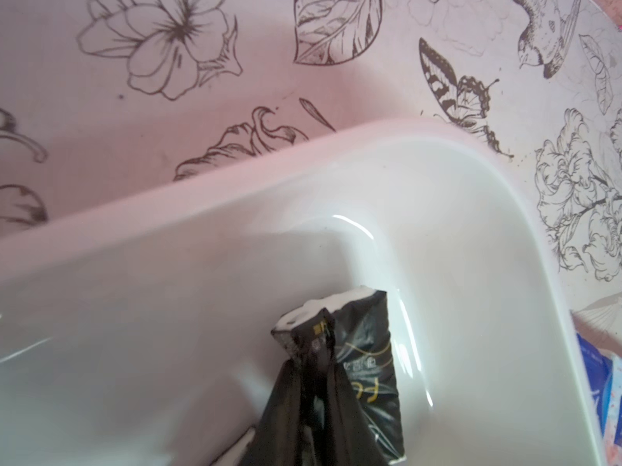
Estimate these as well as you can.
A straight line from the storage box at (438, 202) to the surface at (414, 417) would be 109 mm long.
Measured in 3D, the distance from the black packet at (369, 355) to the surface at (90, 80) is 131 mm.
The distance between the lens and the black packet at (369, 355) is 89 mm.
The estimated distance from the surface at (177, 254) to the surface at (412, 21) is 164 mm.
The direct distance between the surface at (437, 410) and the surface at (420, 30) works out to 191 mm.
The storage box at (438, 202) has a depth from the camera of 89 mm.
